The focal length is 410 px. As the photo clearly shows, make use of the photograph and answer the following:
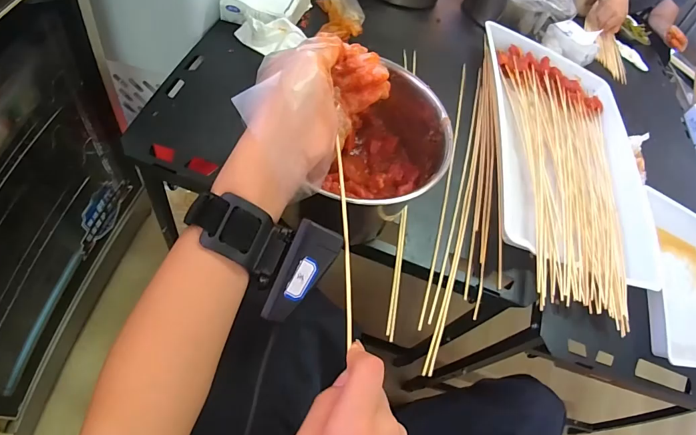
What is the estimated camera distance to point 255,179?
0.783 feet

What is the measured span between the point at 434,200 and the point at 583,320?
22.5 centimetres

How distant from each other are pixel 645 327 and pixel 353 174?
431 millimetres

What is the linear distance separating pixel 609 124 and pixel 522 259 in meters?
0.316

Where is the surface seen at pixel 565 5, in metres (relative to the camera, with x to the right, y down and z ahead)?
(0.368, -0.354, 0.549)

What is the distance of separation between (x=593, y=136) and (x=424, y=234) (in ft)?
1.141

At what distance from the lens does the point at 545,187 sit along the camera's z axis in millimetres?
445

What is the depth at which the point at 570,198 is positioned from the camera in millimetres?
447

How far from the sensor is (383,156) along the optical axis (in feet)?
1.329

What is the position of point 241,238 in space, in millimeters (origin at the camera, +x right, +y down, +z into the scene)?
(-61, 12, 232)

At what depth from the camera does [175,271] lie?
0.711ft

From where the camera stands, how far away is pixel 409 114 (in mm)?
378

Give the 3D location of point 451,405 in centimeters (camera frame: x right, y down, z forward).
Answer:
(11.1, 19.1, 38.4)

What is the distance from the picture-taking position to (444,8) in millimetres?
658

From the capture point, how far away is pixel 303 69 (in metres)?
0.252

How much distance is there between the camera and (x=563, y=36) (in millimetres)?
626

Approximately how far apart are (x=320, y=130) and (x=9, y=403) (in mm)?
701
